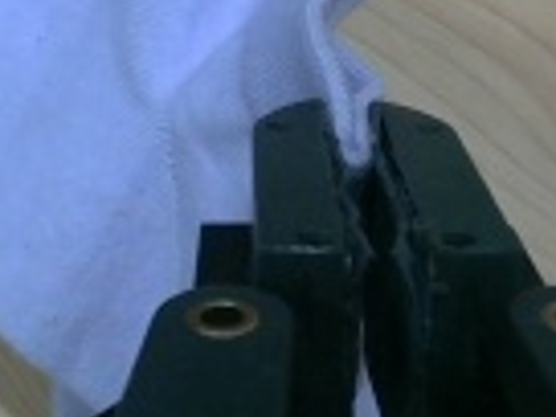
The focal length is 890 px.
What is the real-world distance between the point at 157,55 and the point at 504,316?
75 millimetres

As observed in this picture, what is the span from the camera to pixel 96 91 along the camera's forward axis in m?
0.142

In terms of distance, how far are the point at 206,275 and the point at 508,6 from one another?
0.536 feet

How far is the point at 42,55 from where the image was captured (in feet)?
0.503

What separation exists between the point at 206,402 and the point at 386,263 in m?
0.031

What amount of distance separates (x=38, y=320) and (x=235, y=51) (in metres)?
0.052

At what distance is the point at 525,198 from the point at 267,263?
13.4 cm

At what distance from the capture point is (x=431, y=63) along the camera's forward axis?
21.6 centimetres

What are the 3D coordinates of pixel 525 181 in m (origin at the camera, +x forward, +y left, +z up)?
(0.200, -0.055, 0.006)

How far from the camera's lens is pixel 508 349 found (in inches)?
2.76

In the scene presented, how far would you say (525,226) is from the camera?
0.194 meters

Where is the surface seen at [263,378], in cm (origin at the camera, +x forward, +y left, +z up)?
(6.4, 0.1, -1.2)

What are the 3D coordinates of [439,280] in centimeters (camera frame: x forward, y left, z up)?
(7.5, -1.3, -0.6)

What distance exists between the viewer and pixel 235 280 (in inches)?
3.22

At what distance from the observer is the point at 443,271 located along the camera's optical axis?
0.246ft

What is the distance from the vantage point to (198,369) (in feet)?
0.213

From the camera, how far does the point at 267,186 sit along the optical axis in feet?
0.282
